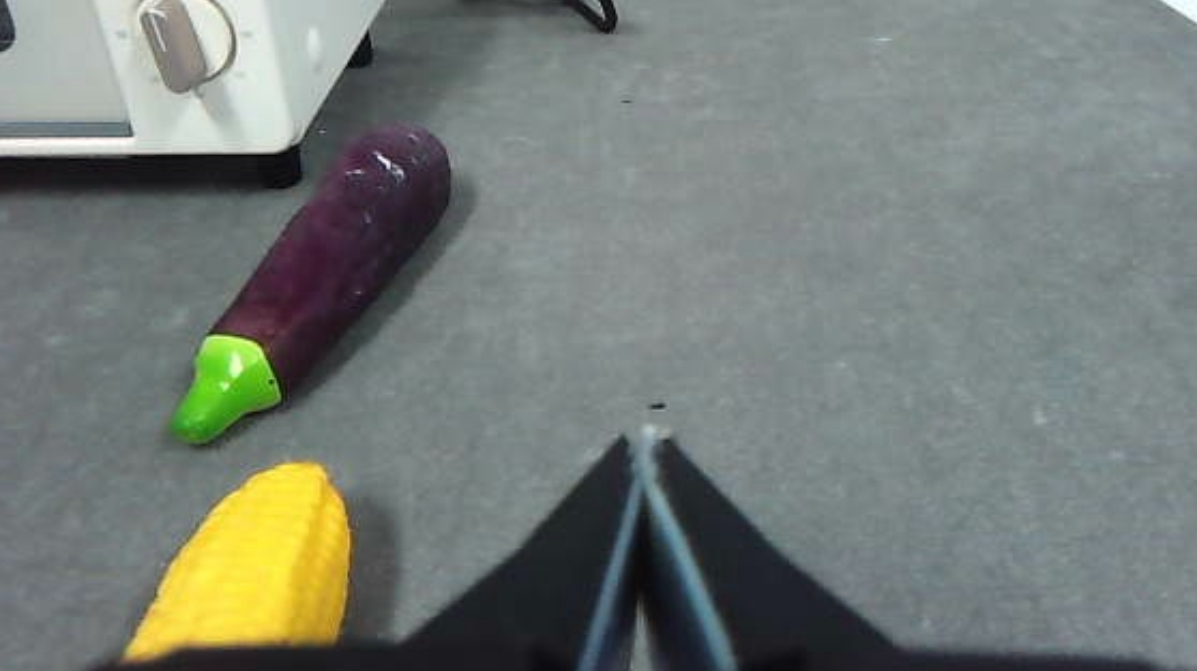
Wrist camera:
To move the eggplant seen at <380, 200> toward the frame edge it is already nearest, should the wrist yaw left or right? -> right
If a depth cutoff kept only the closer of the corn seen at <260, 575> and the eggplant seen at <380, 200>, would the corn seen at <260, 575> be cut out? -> no
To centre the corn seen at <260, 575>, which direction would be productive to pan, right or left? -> left
